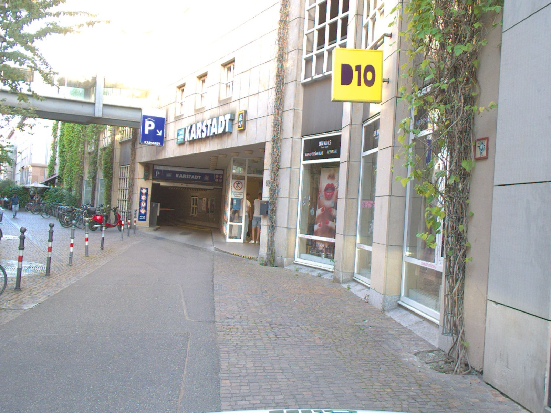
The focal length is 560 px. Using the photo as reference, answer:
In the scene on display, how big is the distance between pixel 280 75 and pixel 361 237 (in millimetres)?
5442

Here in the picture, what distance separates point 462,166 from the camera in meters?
5.85

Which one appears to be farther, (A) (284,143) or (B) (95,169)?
(B) (95,169)

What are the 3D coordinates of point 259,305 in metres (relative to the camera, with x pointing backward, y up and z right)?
(-8.66, -1.46, -0.25)

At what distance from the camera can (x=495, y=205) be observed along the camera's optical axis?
5.36 metres

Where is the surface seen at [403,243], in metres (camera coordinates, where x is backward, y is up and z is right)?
(-8.76, -0.55, 2.02)

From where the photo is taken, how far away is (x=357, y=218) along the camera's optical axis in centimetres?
1170

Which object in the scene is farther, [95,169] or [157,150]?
[95,169]

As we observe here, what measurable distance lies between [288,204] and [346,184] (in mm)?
2918

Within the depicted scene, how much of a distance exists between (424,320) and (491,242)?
2549mm

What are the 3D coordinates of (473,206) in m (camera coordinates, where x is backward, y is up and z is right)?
(-5.77, 0.00, 2.07)

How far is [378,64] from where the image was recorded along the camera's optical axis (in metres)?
9.01

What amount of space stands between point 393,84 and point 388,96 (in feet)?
0.79

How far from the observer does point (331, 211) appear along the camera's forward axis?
13.3m

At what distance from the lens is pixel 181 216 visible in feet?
123

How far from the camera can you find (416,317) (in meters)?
7.86

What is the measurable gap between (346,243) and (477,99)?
6.26m

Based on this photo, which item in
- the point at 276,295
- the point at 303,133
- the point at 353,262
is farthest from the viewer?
the point at 303,133

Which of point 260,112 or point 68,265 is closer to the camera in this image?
point 68,265

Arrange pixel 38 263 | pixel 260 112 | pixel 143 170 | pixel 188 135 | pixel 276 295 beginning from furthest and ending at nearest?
pixel 143 170 > pixel 188 135 > pixel 260 112 > pixel 38 263 > pixel 276 295

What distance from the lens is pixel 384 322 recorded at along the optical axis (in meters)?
7.76

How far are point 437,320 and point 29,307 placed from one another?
19.6ft

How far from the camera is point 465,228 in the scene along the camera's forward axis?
5.70 metres
